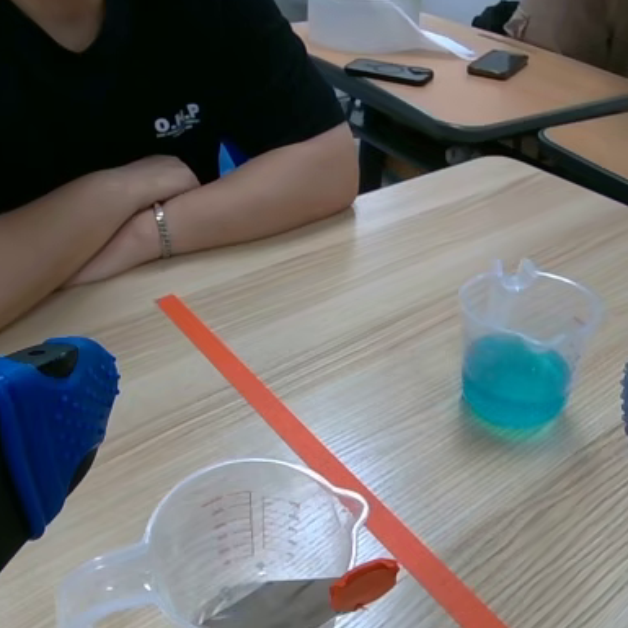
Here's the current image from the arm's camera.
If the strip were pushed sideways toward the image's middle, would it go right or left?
left
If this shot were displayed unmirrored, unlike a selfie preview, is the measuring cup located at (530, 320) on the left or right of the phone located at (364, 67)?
right
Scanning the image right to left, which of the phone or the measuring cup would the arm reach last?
the phone
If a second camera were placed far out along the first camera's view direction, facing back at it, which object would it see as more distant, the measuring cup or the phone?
the measuring cup
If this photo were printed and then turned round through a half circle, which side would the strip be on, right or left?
left
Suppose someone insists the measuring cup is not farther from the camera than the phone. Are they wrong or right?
right
